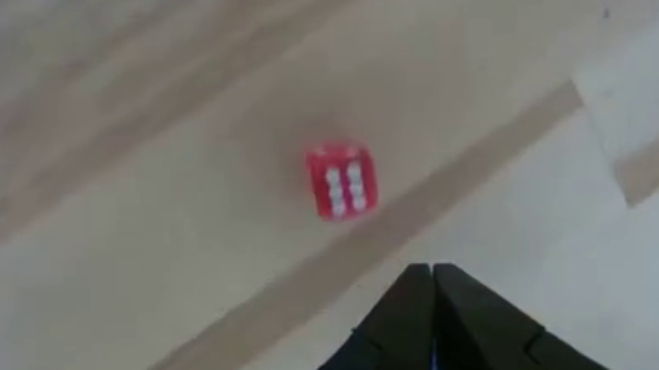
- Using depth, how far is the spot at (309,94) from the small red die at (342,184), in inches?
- 0.9 inches
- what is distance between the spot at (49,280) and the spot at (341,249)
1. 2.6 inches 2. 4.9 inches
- 1.
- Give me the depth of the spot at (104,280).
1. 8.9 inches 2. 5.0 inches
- 2.
